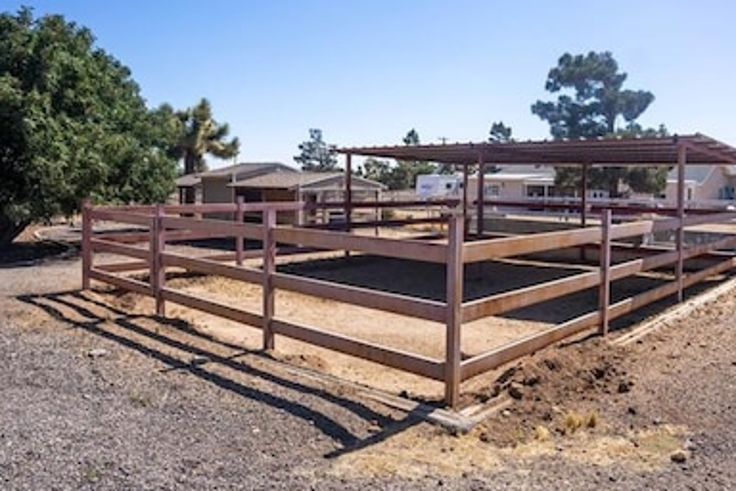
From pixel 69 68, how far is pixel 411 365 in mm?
13891

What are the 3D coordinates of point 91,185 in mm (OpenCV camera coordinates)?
(-6172, -1378, 15058)

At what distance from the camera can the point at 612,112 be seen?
120 ft

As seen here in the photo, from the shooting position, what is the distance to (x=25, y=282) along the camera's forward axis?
10499mm

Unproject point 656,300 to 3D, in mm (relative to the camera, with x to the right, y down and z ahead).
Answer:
(3794, 708, 8654)

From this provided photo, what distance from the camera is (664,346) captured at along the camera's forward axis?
6.68 meters

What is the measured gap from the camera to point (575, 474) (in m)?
3.70

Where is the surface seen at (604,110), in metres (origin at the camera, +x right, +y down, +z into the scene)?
(13.46, -7.68, 36.69)

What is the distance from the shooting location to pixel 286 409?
4.76 m

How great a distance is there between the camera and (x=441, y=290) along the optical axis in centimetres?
1097

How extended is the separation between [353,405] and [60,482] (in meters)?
1.95

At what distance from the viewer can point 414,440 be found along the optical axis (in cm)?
423

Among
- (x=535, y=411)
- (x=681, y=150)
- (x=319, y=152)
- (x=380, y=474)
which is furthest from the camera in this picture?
(x=319, y=152)

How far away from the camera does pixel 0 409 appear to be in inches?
185

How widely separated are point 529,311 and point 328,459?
5.67 metres

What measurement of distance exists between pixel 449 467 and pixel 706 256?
32.1 ft

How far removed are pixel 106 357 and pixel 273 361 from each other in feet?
4.92

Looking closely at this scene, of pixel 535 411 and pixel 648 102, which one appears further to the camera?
pixel 648 102

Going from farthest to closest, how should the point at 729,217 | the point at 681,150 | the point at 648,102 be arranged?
the point at 648,102
the point at 729,217
the point at 681,150

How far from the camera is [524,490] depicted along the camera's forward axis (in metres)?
3.52

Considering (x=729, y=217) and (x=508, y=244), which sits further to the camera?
(x=729, y=217)

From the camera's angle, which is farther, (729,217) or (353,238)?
(729,217)

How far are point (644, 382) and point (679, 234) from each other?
3730 mm
